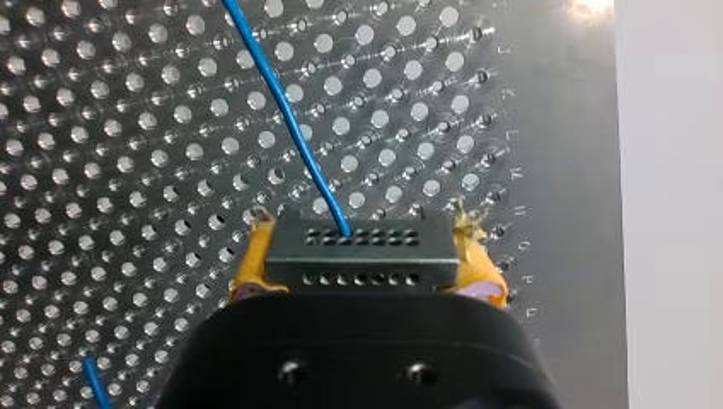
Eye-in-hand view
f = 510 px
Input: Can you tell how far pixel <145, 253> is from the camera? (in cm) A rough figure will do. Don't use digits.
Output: Thirty centimetres
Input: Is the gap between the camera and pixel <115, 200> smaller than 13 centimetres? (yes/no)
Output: No
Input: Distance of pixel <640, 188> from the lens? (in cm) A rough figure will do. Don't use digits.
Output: Twenty-nine centimetres
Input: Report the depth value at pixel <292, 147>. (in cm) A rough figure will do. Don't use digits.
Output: Twenty-seven centimetres
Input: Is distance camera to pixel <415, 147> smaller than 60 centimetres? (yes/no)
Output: Yes
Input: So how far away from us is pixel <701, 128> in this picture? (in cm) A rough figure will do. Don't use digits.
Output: Twenty-eight centimetres
